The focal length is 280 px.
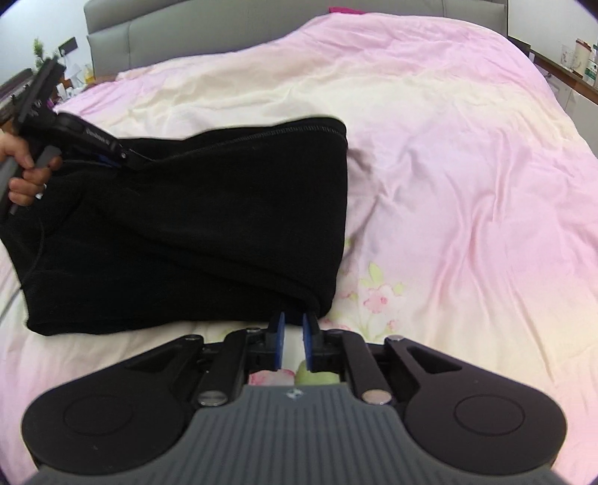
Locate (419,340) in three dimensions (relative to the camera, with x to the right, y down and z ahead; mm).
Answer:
(88, 65, 180)

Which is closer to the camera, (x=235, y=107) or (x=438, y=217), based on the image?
(x=438, y=217)

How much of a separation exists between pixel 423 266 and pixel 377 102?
0.28 metres

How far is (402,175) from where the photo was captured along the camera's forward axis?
262 mm

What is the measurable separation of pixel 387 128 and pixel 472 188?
5.40 inches

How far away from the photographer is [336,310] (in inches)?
7.29

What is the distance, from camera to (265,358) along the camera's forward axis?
0.09 m

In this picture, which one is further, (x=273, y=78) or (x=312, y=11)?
(x=312, y=11)

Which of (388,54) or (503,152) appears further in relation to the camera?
(388,54)

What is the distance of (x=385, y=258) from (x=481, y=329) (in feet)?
0.33

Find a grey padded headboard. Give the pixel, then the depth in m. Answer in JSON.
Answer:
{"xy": [224, 33], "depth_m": 0.741}

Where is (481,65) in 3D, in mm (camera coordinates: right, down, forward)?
(415, -418, 423)

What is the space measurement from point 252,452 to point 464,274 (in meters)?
0.22

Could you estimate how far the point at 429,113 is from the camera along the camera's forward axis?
0.34 m

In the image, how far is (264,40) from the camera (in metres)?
0.74

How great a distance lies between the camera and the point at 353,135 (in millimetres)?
318

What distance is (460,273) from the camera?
204 mm

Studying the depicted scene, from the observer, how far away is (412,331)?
0.602 feet
